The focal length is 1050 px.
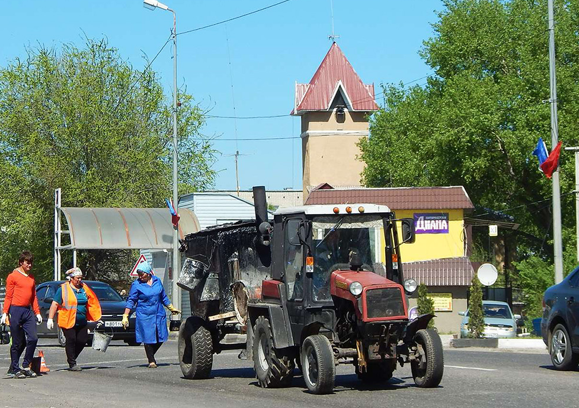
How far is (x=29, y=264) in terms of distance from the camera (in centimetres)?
1643

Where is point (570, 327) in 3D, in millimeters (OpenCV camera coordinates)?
(4136, 1816, 15360)

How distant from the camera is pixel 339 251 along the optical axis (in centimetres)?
1333

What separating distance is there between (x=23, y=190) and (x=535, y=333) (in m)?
26.2

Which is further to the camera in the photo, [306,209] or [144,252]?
[144,252]

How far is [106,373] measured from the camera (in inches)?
689

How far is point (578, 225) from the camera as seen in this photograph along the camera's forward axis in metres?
41.6

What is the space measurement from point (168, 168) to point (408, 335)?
40859 mm

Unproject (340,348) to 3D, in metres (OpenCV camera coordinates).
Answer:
(0.63, 1.78, 12.93)

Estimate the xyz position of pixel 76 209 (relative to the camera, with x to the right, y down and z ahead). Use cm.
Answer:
(-846, 22, 4160)

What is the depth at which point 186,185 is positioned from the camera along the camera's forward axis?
180 ft

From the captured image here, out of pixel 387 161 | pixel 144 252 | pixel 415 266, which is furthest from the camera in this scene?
pixel 387 161

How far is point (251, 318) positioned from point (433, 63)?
52314 millimetres

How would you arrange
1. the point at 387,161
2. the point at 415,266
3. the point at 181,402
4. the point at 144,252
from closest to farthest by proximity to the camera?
the point at 181,402 < the point at 415,266 < the point at 144,252 < the point at 387,161

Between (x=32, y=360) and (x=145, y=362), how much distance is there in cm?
358

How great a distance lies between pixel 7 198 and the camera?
50.0 meters

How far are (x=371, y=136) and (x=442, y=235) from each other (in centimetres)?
2601

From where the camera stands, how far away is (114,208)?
42.6 metres

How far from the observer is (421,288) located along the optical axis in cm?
3655

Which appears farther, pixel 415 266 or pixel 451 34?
pixel 451 34

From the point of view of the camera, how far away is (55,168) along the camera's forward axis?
165 ft

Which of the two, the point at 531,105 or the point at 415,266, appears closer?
the point at 415,266

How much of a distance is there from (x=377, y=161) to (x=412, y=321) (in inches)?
2347
